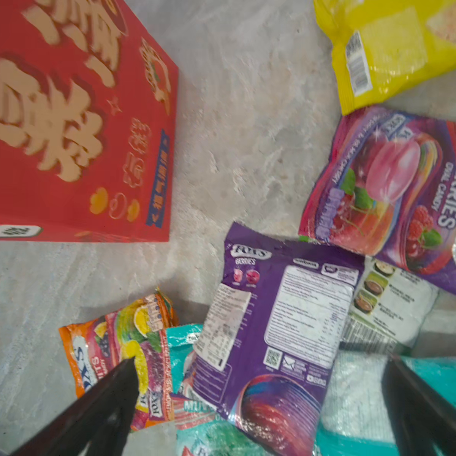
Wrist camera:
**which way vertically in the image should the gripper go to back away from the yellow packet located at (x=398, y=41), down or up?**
Down

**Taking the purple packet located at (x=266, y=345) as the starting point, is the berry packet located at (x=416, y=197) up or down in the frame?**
Up

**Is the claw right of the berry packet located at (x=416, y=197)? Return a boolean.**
False

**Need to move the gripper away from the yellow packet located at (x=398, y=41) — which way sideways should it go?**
Left

